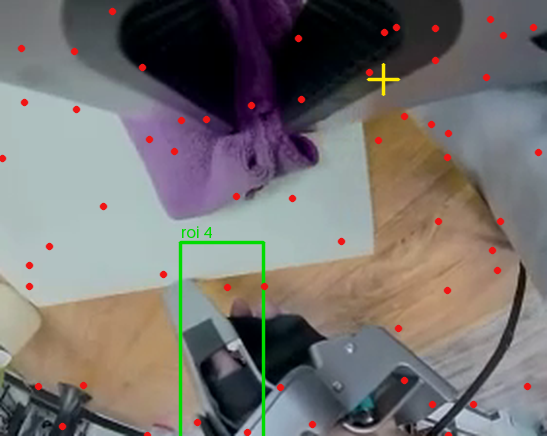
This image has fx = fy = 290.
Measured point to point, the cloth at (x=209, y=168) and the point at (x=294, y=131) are 3.9 cm apart.
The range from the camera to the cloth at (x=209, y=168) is 12.5 cm.
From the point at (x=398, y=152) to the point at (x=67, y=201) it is 22.4 cm.
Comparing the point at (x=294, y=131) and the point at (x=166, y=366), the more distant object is the point at (x=166, y=366).
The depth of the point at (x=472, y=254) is 23.3 cm.
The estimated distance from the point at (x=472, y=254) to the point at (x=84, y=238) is 31.5 cm.
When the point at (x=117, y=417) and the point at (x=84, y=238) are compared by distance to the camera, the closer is the point at (x=84, y=238).
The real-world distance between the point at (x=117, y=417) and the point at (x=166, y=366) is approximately 48.9 cm.
